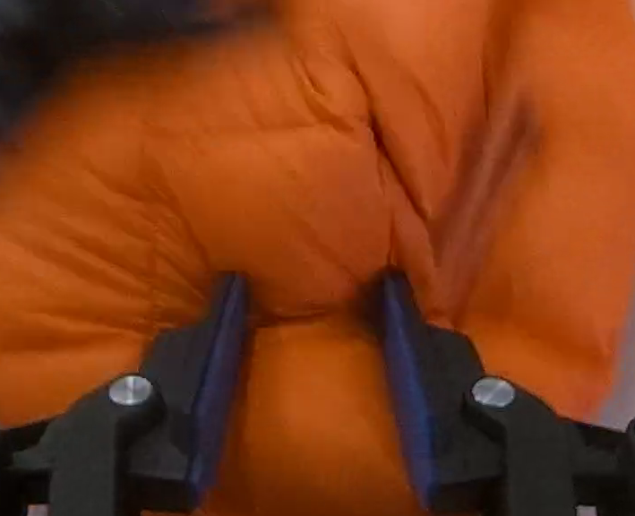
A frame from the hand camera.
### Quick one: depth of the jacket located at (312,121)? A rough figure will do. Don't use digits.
One hundred sixteen millimetres.

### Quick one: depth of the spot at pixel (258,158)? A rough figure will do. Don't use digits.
One hundred thirteen millimetres.

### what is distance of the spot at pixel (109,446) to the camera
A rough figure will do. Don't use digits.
Seventy-two millimetres.

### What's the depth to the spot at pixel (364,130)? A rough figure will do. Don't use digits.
One hundred fourteen millimetres.

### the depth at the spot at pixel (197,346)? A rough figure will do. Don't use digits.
Ninety-seven millimetres.

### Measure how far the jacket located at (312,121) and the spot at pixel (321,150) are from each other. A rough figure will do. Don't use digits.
Eight millimetres.

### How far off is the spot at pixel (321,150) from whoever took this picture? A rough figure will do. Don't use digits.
One hundred twelve millimetres.

